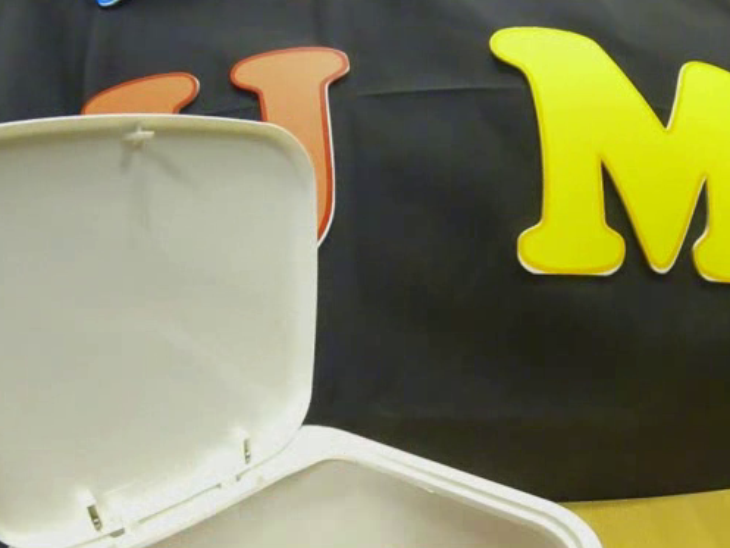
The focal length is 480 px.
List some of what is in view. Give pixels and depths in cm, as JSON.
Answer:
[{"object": "white desktop bin", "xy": [522, 529], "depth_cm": 16.5}]

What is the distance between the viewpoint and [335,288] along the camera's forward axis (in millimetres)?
460

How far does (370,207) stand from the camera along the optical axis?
450mm

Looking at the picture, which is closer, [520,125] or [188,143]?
[188,143]

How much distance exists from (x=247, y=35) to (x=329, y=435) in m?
0.466

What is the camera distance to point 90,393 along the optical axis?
0.145m

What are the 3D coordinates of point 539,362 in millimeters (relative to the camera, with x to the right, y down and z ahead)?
(178, 91, 445)

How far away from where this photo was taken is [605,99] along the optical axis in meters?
0.413

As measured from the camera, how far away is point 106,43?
0.461m

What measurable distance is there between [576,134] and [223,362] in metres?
0.411

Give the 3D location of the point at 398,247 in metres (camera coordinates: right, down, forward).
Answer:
(0.033, -0.029, 0.450)

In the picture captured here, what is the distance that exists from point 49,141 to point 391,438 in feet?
1.466

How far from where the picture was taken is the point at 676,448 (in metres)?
0.448

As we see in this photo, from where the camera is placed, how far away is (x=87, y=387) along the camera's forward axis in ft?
0.473

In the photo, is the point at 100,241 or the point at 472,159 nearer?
the point at 100,241

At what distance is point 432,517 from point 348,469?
54 millimetres

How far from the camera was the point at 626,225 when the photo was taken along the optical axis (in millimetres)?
422

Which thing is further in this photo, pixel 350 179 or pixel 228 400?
pixel 350 179
